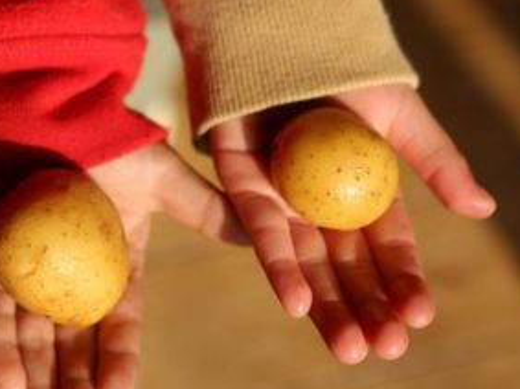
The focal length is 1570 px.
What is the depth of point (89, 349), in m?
0.557
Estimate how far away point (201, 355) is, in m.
0.779
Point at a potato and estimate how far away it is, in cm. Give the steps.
Position in the image: (59, 246)
Edge pixels: (22, 182), (100, 318)
Apparent size = sqrt((100 - 22)**2 + (318 - 182)**2) = 157 px
Physical size ~ 5.4 cm
Distance from the camera = focal length * physical size / apparent size = 1570 * 5.4 / 157 = 54.0 cm
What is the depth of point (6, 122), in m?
0.540
